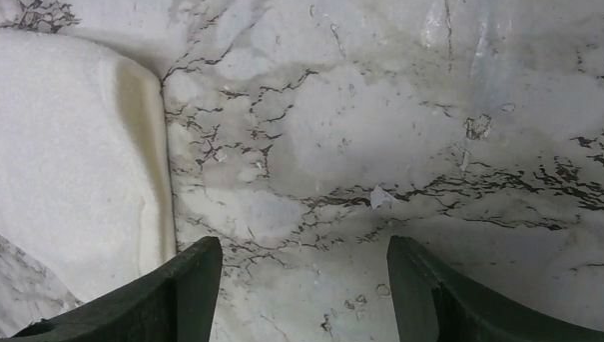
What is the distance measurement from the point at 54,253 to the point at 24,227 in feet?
0.14

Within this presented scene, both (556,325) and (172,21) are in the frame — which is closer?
(556,325)

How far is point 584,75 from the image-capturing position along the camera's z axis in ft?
0.36

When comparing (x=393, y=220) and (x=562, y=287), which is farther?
(x=393, y=220)

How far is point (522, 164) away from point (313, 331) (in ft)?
0.38

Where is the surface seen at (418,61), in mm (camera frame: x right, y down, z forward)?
(37, -34, 136)

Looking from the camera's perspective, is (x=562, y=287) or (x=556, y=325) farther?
(x=562, y=287)

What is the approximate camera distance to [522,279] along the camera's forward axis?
13.2 centimetres

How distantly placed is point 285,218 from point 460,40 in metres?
0.10

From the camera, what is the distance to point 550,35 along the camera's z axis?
0.11 m

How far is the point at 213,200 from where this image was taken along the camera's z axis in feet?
0.69

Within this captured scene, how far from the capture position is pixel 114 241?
0.897 feet

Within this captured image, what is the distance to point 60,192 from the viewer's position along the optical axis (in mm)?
297

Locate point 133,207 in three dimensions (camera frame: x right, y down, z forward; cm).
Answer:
(-9.6, 2.1, 25.1)

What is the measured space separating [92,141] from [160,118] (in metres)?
0.07

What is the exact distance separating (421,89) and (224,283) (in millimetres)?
141

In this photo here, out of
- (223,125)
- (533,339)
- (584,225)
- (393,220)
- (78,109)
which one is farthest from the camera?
(78,109)

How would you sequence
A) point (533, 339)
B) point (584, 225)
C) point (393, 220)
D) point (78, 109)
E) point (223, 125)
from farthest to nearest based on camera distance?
point (78, 109), point (223, 125), point (393, 220), point (584, 225), point (533, 339)

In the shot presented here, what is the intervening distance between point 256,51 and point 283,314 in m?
0.12

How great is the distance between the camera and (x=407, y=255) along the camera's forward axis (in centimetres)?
11.9

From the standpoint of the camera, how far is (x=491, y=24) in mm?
121

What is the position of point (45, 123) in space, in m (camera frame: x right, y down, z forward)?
(-0.163, -0.030, 0.285)

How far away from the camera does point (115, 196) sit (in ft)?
0.85
